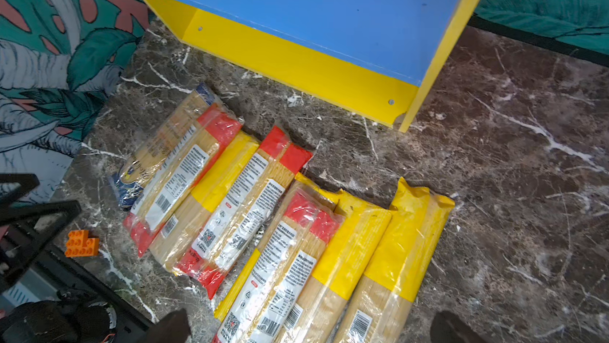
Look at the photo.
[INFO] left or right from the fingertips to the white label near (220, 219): Left.
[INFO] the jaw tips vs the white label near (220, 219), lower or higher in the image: Lower.
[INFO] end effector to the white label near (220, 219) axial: 28 cm.
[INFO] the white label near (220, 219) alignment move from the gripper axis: Left 15 cm / down 15 cm.
